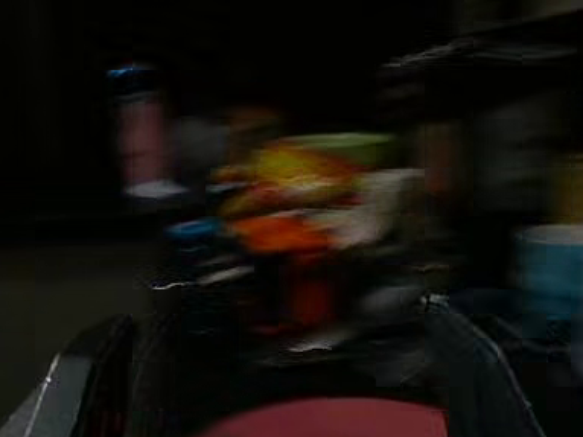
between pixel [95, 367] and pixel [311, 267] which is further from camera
pixel [311, 267]
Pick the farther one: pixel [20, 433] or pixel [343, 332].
pixel [343, 332]
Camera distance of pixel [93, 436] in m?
0.077
